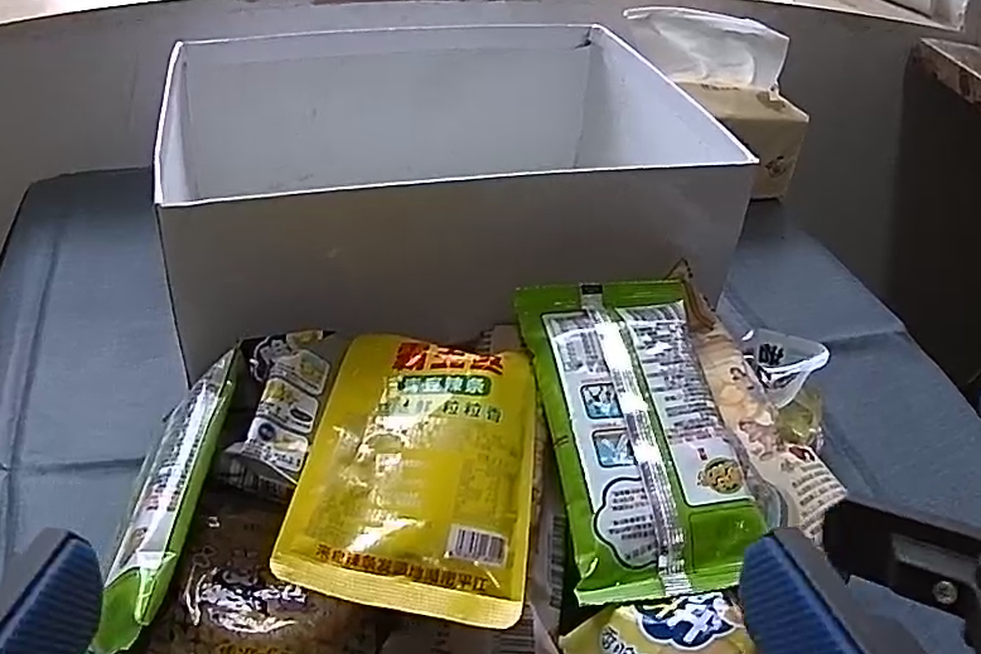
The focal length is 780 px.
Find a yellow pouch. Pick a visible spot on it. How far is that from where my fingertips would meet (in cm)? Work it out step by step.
Where the fingertips would meet: pixel (426, 513), depth ≈ 13.1 cm
Yellow pouch: pixel (410, 509), depth ≈ 27.3 cm
Forward = object depth − fingertip depth = 27.3 − 13.1 = 14.2 cm
Right of the fingertips ≈ -0.6 cm
Down from the fingertips ≈ 3.7 cm
Straight-line distance = √(forward² + right² + down²) = √(14.2² + (-0.6)² + 3.7²) = 14.7 cm
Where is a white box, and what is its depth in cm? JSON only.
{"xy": [479, 203], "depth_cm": 33.4}
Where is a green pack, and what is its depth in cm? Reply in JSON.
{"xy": [662, 516], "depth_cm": 25.8}
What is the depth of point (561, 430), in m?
0.292
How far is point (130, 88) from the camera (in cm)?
53.3
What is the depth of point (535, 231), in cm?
35.1
